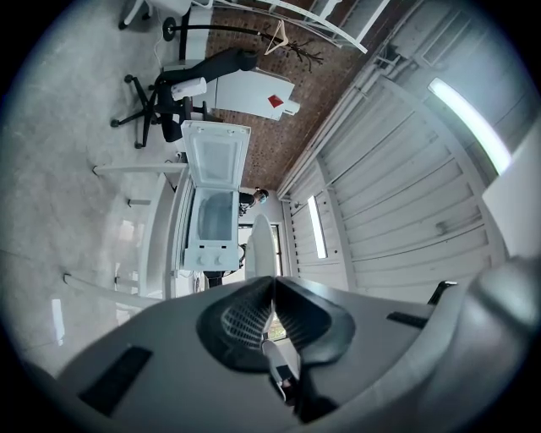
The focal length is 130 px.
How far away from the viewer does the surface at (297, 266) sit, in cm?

306.5 centimetres from the camera.

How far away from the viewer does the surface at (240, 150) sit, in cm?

41.1 centimetres from the camera.

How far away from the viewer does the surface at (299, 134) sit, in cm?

216.5 centimetres from the camera.

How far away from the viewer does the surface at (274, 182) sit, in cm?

343.4 centimetres from the camera.

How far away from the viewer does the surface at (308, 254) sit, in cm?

271.5 centimetres from the camera.

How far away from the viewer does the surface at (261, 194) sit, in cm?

181.8 centimetres from the camera.

